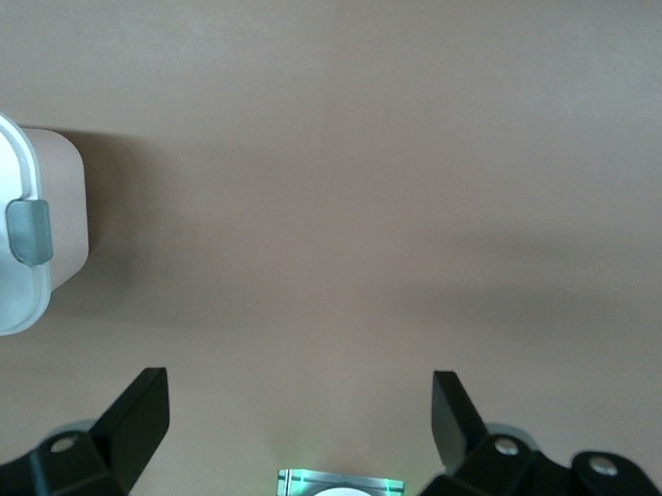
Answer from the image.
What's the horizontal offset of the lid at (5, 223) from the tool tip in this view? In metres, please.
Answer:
From here, 0.317 metres to the left.
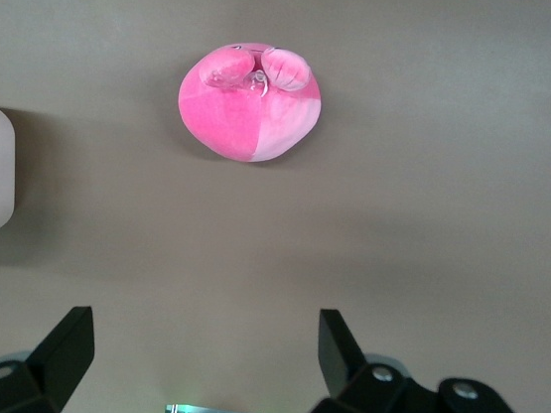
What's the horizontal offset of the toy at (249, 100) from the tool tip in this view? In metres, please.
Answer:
From here, 0.029 metres to the right.
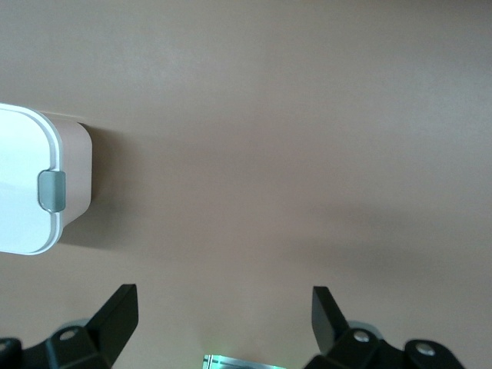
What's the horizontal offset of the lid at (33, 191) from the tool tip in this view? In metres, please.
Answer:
From here, 0.315 metres to the left.
